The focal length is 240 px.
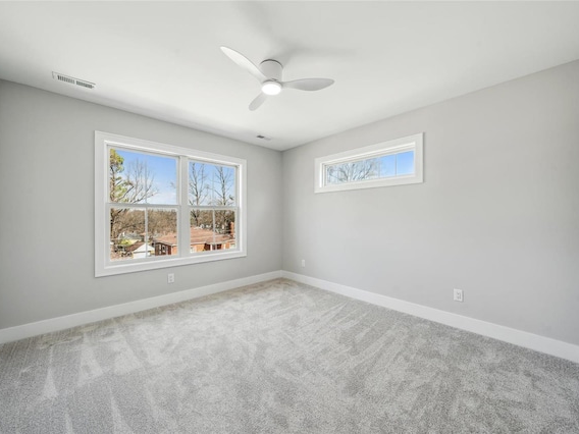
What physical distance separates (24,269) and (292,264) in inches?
137

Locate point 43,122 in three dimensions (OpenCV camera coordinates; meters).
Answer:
(-2.58, -0.99, 2.65)

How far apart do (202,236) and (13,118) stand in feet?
7.77

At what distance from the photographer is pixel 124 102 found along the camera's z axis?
2917 mm

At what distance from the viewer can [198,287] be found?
12.3 ft

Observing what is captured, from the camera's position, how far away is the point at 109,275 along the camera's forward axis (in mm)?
3024

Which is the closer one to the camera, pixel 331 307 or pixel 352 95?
pixel 352 95

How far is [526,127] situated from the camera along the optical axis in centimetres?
223

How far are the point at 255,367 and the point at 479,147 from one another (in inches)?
119

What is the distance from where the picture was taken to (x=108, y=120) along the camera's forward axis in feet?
9.96

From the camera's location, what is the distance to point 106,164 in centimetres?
309

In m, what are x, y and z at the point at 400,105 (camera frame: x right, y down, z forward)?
(1.33, -1.33, 2.89)

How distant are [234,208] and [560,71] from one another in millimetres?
4188

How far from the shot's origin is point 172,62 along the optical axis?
2.18m

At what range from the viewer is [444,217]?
9.02ft

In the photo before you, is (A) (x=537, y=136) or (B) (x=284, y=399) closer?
(B) (x=284, y=399)

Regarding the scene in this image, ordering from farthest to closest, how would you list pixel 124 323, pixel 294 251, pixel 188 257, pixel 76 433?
pixel 294 251 → pixel 188 257 → pixel 124 323 → pixel 76 433

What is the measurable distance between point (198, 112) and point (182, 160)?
834mm

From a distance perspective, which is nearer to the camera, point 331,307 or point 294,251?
point 331,307

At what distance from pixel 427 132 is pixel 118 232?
4049 millimetres

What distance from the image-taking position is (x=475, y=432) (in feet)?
4.47

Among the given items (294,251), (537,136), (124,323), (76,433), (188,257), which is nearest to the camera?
(76,433)

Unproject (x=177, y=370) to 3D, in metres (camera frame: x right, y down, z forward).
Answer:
(-0.89, 1.23, 1.99)
